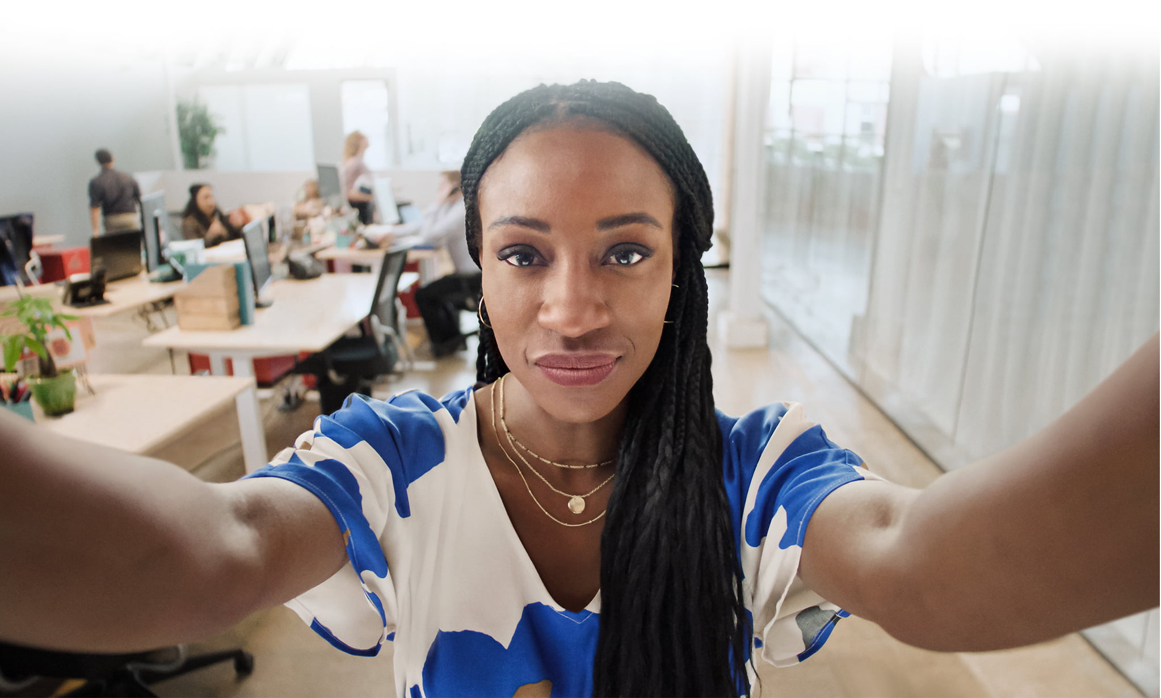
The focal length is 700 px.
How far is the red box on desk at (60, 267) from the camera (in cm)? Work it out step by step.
Opposite edges: (41, 266), (90, 260)
Actual size ≈ 33.2 cm
Apparent size = √((90 - 41)² + (266 - 260)²) = 49 px
Distance = focal length · actual size / apparent size = 700 · 33.2 / 49 = 474.3 cm
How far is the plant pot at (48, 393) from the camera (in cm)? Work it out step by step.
Opposite edges: (29, 387), (75, 387)
Actual size ≈ 15.7 cm
Apparent size = 75 - 29 = 46 px
Distance = focal length · actual size / apparent size = 700 · 15.7 / 46 = 238.9 cm
